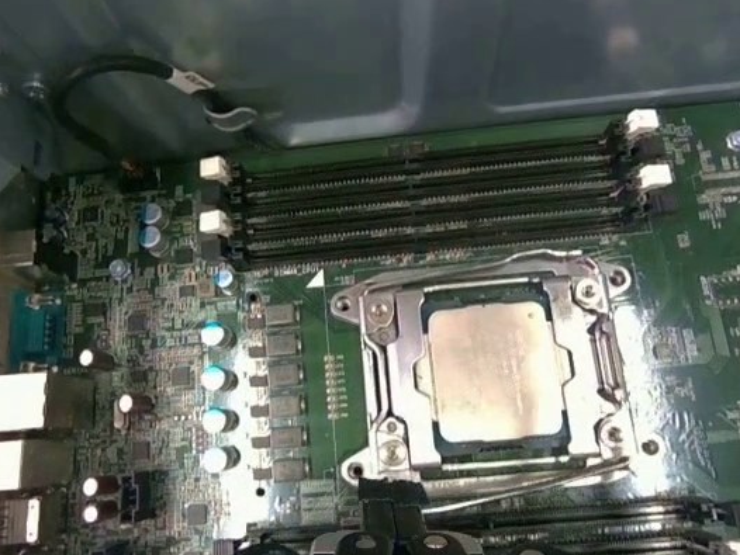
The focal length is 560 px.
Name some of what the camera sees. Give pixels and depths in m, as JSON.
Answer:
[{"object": "cpu", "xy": [493, 371], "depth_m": 0.181}]

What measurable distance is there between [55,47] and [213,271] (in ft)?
0.280

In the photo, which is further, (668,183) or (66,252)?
(66,252)

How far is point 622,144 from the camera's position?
0.640ft

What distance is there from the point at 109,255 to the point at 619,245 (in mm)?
187

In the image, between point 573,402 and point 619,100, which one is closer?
point 573,402

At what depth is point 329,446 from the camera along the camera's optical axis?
0.608 feet

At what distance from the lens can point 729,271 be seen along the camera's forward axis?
19.3 cm

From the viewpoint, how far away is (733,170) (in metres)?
0.203

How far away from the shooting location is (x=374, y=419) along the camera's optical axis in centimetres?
18.3

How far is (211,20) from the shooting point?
15.4 centimetres

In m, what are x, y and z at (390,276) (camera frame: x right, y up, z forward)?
(0.007, 0.000, 0.198)

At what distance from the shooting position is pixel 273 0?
150mm

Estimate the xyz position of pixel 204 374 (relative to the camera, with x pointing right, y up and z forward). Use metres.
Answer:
(-0.056, -0.033, 0.186)

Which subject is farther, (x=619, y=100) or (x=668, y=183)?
(x=619, y=100)

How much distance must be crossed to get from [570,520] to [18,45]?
21.4 centimetres

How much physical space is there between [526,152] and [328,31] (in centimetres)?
8.5

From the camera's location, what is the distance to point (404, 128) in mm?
213
